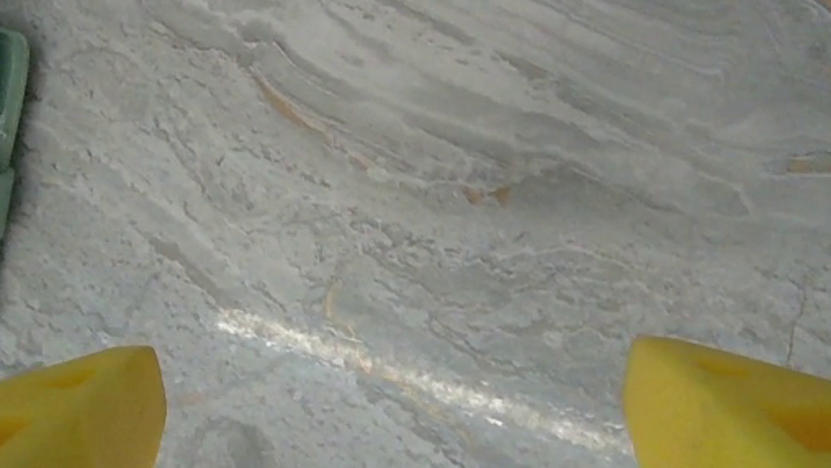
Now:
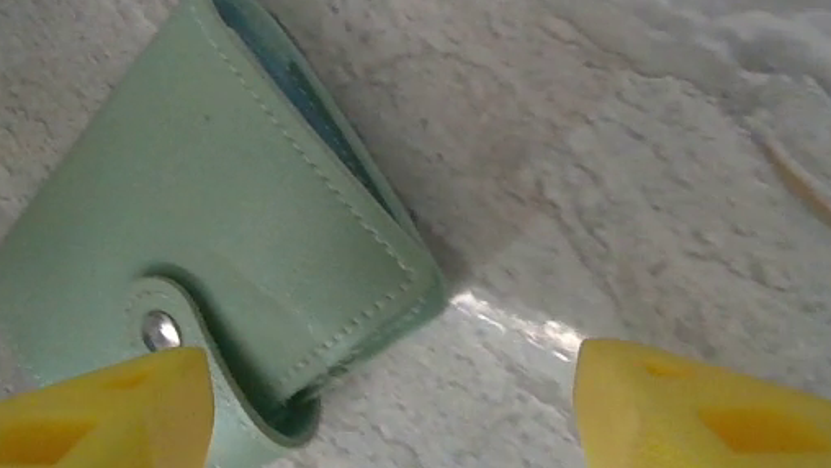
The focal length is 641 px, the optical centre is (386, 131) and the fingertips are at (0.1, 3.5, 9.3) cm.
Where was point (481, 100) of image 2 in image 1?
[121, 74]
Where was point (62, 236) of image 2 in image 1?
out of view
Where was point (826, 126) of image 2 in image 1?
[284, 67]
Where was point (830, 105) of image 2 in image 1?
[284, 56]
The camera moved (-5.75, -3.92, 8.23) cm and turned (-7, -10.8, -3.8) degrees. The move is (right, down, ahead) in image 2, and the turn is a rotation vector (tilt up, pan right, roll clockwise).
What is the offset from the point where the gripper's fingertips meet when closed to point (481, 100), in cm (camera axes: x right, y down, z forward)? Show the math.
Same point in image 1: (121, 74)
Lens distortion: small
Without the rotation = (121, 74) rotated by (7, 10.8, 3.8) degrees = (257, -14)
Disparity in x = 257 - 481 = -224 px
Pixels from centre = 257 - 386 = -129 px
Depth = (focal length · move right - pixels from centre · move ahead) / disparity = (641 · (-5.75) - (-129) · 8.23) / (-224) = (-3685.75 - (-1061.67)) / (-224) = -2624.08 / (-224) = 11.7 cm
Right of the camera = (x - centre x) · depth / focal length = (481 - 386) · 11.7 / 641 = 1.7 cm
Down from the camera = (y - centre y) · depth / focal length = (100 - 131) · 11.7 / 641 = -0.6 cm
From the fingertips = (right, down, depth) - fingertips = (1.7, -0.6, 11.7) - (0.1, 3.5, 9.3) = (1.6, -4.1, 2.4) cm
Between the fingers? no
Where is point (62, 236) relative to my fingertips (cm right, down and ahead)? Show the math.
Same point in image 1: out of view, so can't triangulate
Estimated depth ≈ 13.9 cm
Right of the camera = (x - centre x) · depth / focal length = (62 - 386) · 13.9 / 641 = -7.0 cm
Down from the camera = (y - centre y) · depth / focal length = (236 - 131) · 13.9 / 641 = 2.3 cm
From the fingertips = (right, down, depth) - fingertips = (-7.0, 2.3, 13.9) - (0.1, 3.5, 9.3) = (-7.1, -1.2, 4.6) cm
Between the fingers? no
